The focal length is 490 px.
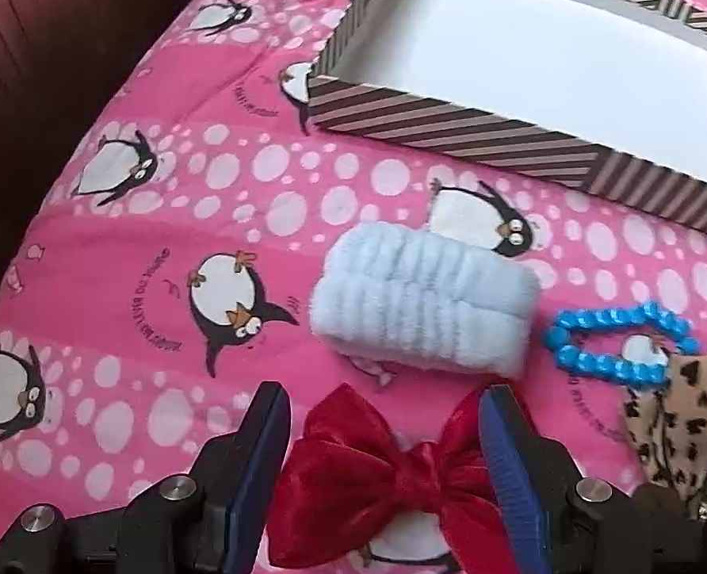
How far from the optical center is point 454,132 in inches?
8.86

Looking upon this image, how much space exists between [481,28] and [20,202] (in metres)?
0.399

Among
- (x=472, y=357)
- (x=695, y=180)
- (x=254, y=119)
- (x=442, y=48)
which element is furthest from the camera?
(x=442, y=48)

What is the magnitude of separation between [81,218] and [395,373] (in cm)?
18.0

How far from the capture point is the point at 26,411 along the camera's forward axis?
180 mm

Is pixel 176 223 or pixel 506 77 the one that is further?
pixel 506 77

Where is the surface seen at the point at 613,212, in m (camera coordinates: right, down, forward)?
(0.135, -0.039, 0.227)

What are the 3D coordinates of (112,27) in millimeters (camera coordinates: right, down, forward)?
(-252, -265, 409)

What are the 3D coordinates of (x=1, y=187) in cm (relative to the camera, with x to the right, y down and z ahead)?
(-29.4, -8.1, 32.4)

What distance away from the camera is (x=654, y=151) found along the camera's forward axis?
24.7 cm

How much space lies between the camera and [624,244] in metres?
0.218

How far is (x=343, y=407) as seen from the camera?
0.173m

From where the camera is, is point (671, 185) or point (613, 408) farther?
point (671, 185)

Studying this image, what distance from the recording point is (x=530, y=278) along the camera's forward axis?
0.174 meters

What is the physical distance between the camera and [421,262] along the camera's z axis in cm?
17.4

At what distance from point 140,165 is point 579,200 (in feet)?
0.766

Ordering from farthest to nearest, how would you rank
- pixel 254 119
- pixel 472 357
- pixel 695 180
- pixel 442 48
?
1. pixel 442 48
2. pixel 254 119
3. pixel 695 180
4. pixel 472 357

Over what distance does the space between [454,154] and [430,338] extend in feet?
0.372

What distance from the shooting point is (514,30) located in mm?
300

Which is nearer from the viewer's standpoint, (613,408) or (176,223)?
(613,408)

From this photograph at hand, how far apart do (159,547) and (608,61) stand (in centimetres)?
36.7

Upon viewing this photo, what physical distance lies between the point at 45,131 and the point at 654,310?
1.557 feet

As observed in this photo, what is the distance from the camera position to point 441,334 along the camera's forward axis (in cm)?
17.0
